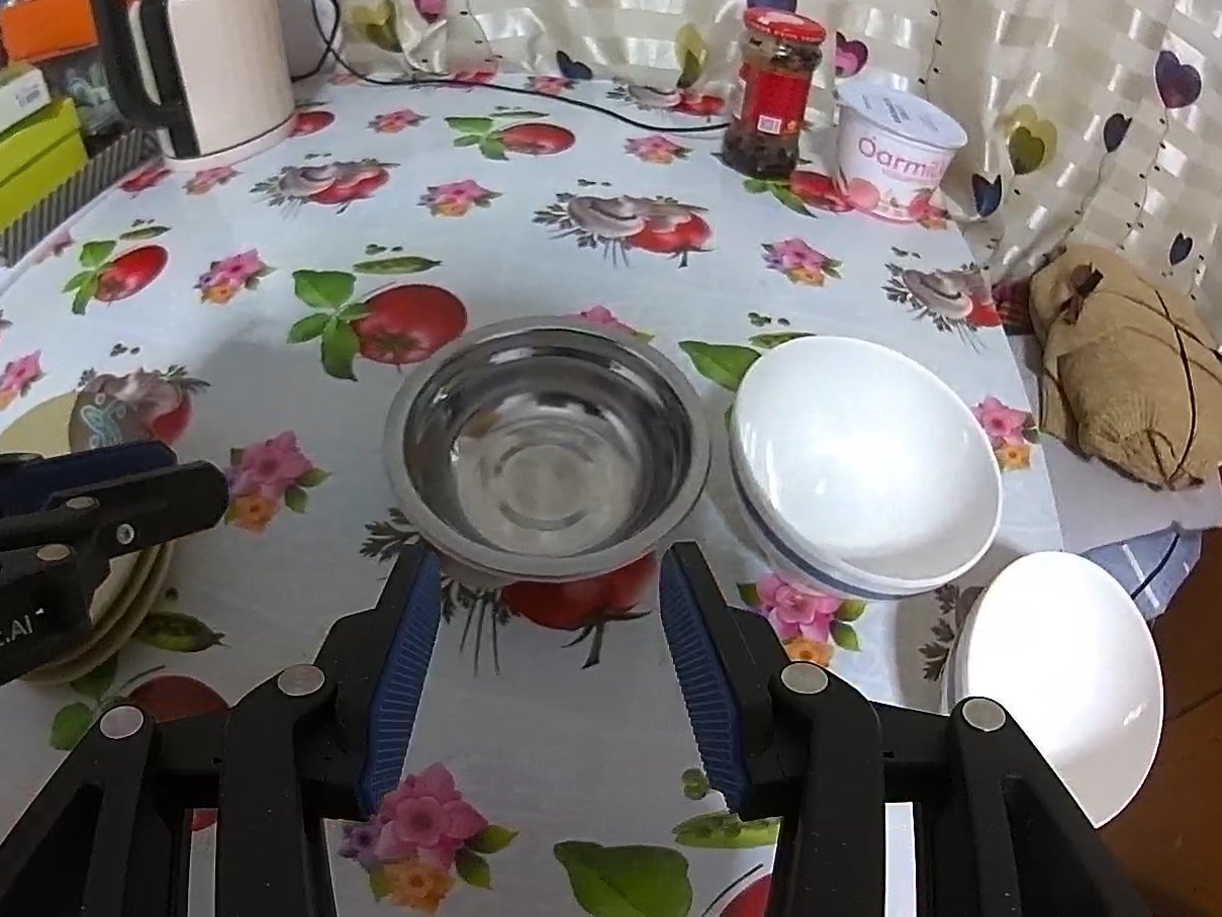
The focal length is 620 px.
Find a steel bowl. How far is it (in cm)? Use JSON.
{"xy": [547, 445], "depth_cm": 28.7}
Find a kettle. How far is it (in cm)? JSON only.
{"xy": [213, 35], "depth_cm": 40.9}
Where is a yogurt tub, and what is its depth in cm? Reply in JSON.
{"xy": [901, 157], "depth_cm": 38.6}
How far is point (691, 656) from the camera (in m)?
0.10
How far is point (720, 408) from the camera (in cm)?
30.1
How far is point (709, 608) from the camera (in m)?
0.10
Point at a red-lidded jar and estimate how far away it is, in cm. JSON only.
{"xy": [779, 96], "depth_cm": 40.9}
